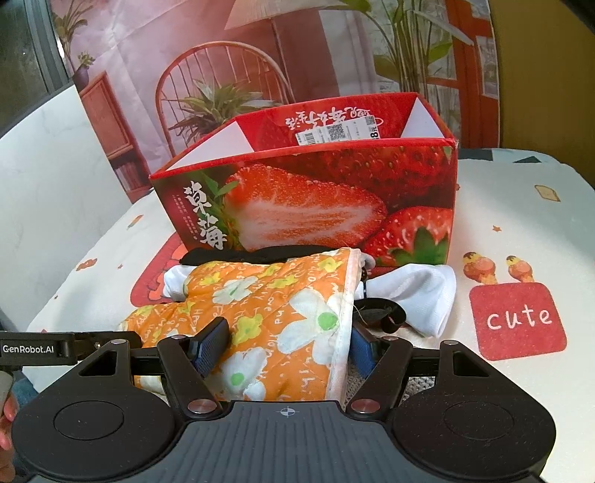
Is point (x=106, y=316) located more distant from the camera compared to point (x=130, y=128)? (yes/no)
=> no
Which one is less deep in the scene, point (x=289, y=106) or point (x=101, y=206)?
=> Pretty sure it's point (x=289, y=106).
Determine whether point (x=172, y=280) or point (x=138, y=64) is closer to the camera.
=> Point (x=172, y=280) is closer to the camera.
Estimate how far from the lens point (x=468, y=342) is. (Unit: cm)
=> The camera is 17.9 centimeters from point (x=468, y=342).
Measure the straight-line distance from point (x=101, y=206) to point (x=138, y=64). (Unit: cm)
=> Just about 68.4 centimeters.
